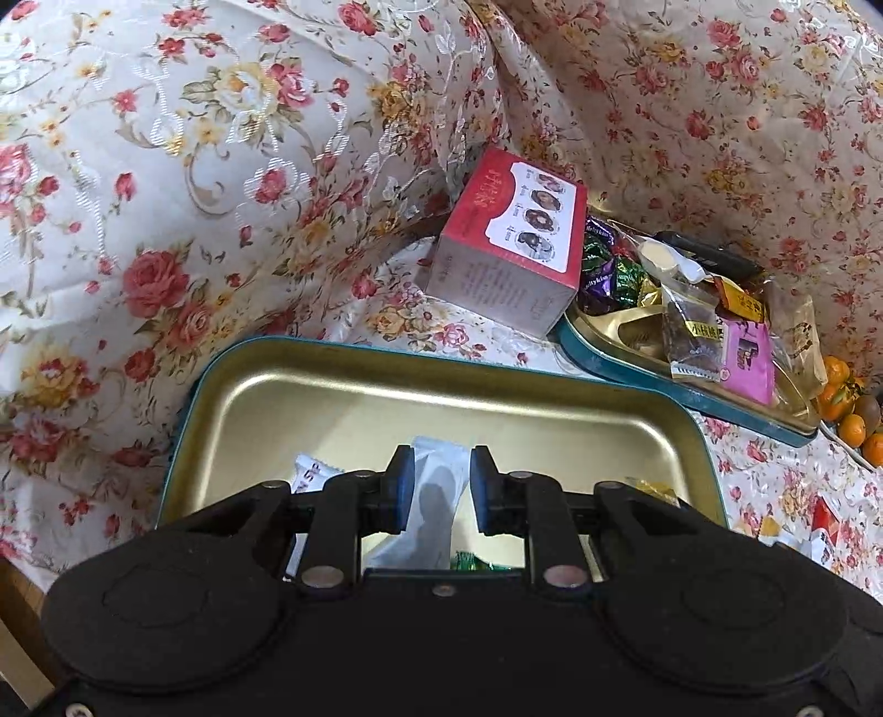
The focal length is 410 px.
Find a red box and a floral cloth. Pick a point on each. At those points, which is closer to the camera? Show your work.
Red box: pixel (507, 262), depth: about 26.1 cm
Floral cloth: pixel (213, 172), depth: about 12.6 cm
Comparison: 12.6 < 26.1
Answer: floral cloth
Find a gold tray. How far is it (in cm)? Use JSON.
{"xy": [271, 399], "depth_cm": 22.2}
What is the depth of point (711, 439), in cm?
27.9
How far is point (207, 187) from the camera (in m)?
0.12
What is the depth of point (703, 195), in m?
0.33
